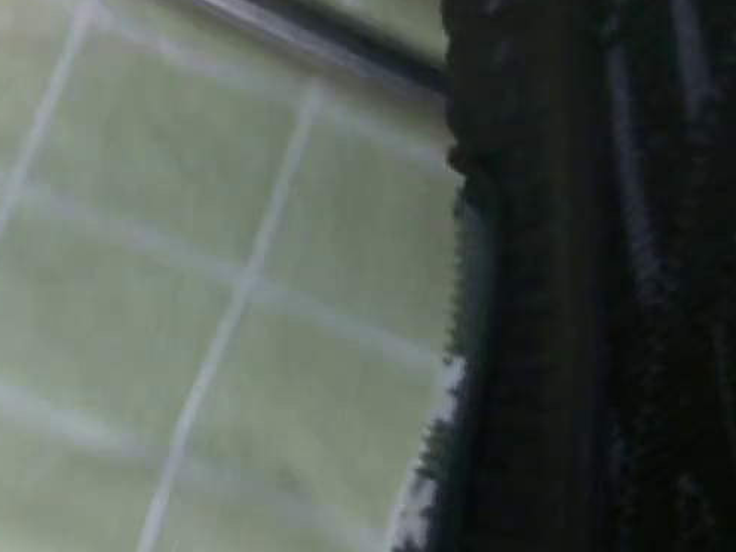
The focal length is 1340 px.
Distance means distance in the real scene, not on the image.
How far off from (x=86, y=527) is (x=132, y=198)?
66 mm

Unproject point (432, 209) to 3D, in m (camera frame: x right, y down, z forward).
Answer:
(0.013, -0.014, 0.288)

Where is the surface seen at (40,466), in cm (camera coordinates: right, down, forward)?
(-6.3, 3.6, 25.2)

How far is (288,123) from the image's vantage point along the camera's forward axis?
0.914 ft

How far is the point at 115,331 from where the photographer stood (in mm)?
260

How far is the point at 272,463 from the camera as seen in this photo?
10.56 inches

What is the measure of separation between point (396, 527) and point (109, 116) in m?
0.102

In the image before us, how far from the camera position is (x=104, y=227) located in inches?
10.30

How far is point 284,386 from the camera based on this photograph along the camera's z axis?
27.1cm

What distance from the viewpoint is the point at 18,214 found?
25.6cm

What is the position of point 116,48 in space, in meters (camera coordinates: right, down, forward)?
(-0.050, -0.045, 0.267)

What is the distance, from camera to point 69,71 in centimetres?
26.3

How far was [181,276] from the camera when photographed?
266 mm

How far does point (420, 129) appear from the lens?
289mm
